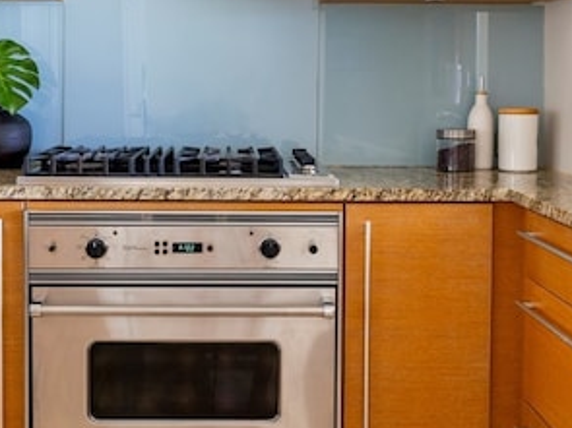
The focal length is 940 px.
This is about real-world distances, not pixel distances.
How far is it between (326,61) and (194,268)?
0.93 metres

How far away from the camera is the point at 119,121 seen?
2895 millimetres

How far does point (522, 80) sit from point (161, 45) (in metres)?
1.13

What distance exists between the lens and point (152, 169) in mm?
2438

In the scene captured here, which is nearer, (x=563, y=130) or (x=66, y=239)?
(x=66, y=239)

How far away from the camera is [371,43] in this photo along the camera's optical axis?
291cm

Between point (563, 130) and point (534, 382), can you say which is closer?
point (534, 382)

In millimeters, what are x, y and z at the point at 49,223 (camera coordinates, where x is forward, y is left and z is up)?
(2257, 569, -23)

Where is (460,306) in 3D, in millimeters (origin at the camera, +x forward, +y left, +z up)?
(2354, -426, -226)

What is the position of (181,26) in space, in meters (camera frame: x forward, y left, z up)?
(2.87, 0.32, 0.58)

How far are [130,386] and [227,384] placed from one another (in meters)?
0.24

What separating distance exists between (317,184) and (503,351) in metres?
0.62

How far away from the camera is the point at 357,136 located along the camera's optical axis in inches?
116

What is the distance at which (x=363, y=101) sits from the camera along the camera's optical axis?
115 inches

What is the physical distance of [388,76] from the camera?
292 centimetres

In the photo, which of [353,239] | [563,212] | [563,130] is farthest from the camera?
[563,130]

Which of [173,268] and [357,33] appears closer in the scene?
[173,268]

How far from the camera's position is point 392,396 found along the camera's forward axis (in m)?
2.37

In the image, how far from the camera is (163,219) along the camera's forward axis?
228 cm

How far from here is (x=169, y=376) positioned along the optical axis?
2.35 m

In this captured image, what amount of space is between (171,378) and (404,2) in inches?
52.1

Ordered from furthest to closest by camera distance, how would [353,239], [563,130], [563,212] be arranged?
[563,130] → [353,239] → [563,212]

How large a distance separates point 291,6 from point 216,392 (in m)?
1.21
